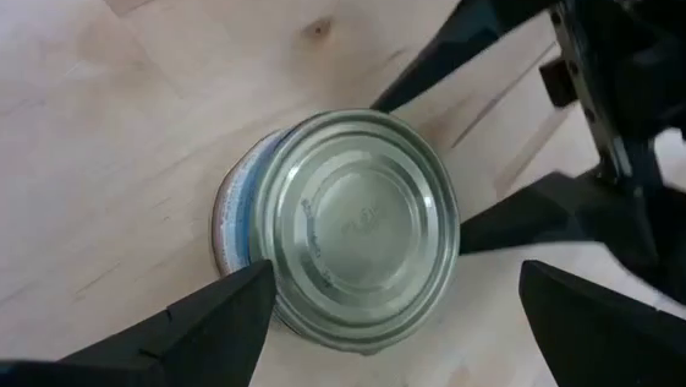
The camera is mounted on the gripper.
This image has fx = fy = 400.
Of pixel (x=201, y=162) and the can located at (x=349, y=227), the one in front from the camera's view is the can located at (x=349, y=227).
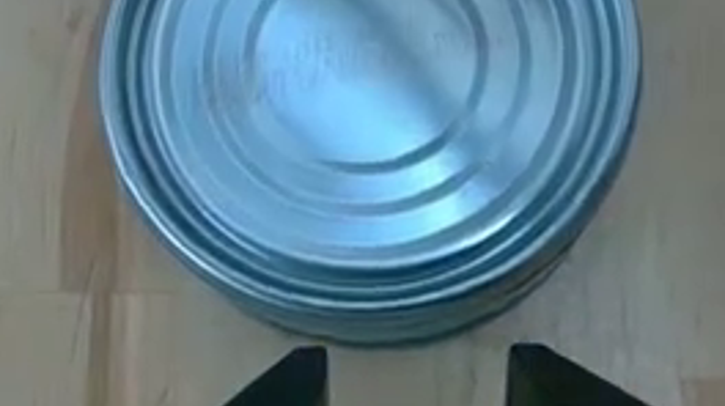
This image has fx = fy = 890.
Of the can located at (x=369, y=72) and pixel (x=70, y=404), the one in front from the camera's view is the can located at (x=369, y=72).
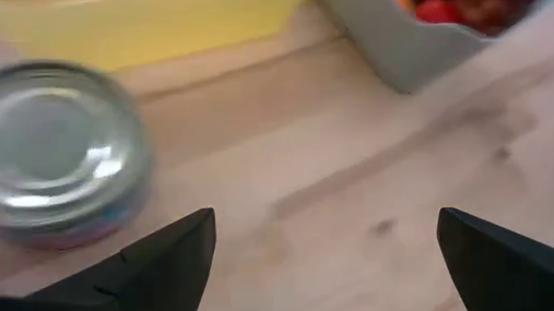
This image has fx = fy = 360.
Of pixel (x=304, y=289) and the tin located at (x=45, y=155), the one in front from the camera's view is the tin located at (x=45, y=155).
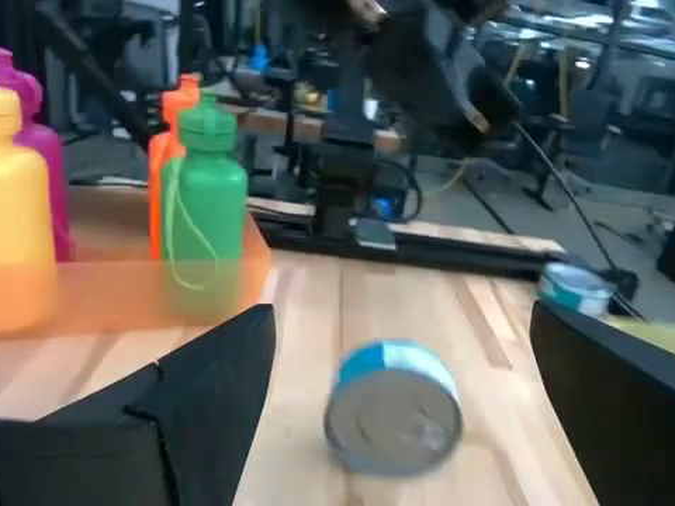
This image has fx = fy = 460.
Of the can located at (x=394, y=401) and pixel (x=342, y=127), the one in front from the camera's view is the can located at (x=394, y=401).
